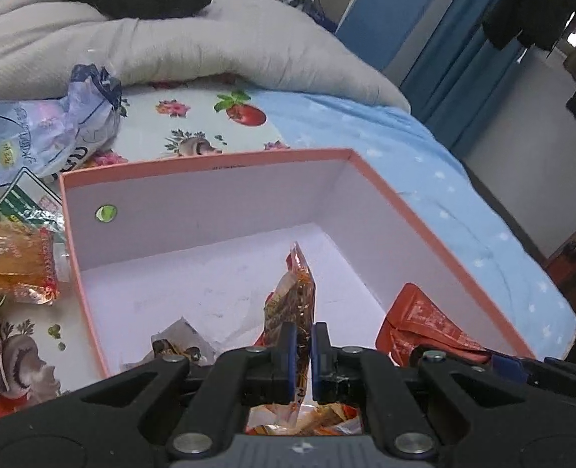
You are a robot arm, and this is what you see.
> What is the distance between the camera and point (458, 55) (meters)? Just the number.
1.917
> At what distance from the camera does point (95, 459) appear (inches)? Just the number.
1.9
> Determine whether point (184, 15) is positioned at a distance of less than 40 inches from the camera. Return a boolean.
true
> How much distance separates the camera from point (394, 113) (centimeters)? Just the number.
83.1
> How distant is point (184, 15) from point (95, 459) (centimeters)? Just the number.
80.2
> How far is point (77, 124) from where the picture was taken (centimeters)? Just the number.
35.1
